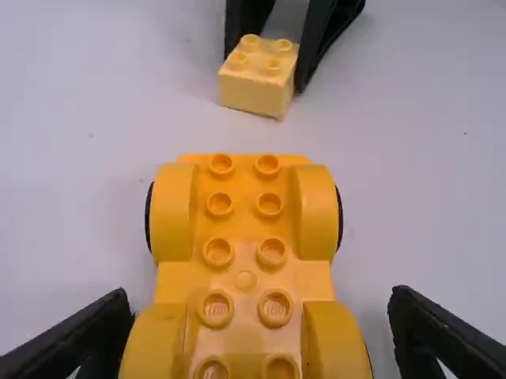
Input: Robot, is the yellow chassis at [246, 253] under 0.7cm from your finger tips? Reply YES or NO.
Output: NO
